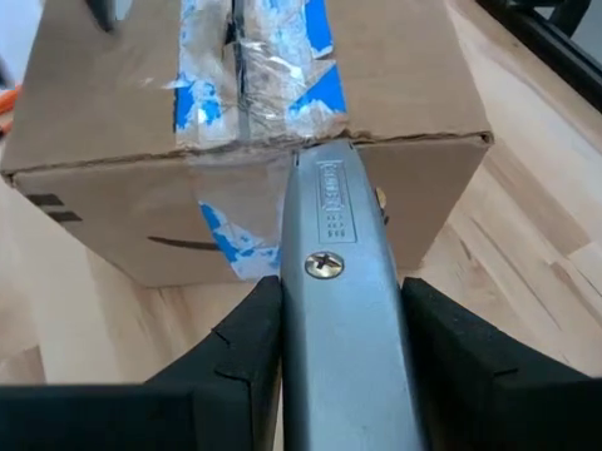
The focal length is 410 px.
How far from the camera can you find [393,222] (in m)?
0.226

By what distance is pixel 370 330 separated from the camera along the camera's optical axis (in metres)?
0.080

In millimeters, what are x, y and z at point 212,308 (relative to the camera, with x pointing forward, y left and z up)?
(294, 63, -60)

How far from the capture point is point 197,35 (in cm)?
19.8

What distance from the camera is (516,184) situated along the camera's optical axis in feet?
1.087

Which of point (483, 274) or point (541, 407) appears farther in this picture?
point (483, 274)

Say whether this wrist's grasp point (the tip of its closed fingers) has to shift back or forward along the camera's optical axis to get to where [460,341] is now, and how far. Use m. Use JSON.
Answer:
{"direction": "back", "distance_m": 0.039}

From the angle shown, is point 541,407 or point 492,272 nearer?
point 541,407

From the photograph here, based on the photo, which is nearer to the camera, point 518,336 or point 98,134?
point 98,134

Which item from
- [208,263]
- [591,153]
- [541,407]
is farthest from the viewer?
[591,153]

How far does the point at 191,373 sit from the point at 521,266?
300 millimetres

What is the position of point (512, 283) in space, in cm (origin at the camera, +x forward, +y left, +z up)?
(29.5, -15.3, -4.2)

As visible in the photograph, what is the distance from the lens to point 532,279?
29.5 centimetres

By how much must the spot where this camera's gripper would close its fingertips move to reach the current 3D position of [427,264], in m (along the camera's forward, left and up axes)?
(0.194, -0.083, -0.011)

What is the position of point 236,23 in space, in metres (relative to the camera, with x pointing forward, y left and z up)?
(0.198, 0.031, 0.098)

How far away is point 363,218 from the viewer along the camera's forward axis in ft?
0.347

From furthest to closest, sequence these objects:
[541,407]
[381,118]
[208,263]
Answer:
[208,263]
[381,118]
[541,407]

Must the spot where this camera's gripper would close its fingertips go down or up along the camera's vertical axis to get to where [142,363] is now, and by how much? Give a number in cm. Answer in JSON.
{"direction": "down", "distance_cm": 7.6}

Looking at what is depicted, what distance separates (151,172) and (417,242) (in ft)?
0.525

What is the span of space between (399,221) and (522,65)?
0.900 ft

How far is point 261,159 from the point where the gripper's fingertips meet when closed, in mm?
80

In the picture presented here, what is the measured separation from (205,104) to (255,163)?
3.6cm

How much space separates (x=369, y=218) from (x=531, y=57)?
0.390m

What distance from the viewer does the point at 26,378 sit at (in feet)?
0.902

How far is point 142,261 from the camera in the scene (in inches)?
9.81

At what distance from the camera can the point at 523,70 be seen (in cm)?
38.6

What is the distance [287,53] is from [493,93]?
0.266m
